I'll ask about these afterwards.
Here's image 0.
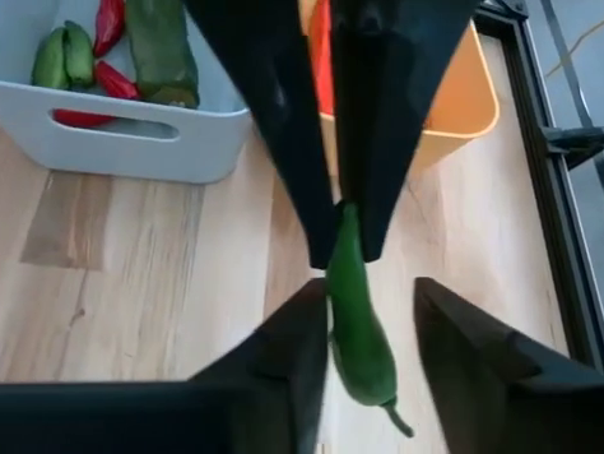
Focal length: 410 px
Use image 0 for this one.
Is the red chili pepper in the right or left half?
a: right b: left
b
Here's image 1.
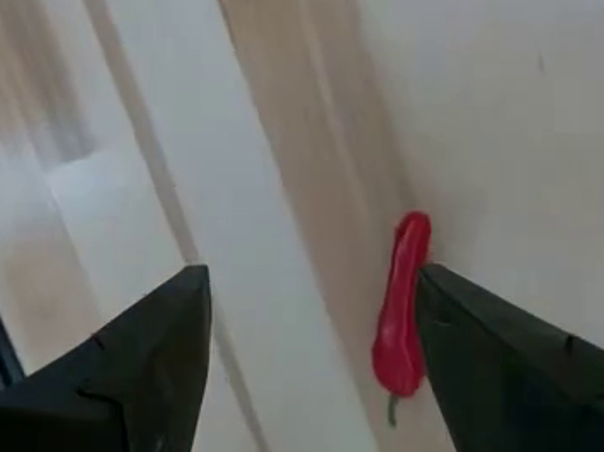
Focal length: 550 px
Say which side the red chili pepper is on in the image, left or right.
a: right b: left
a
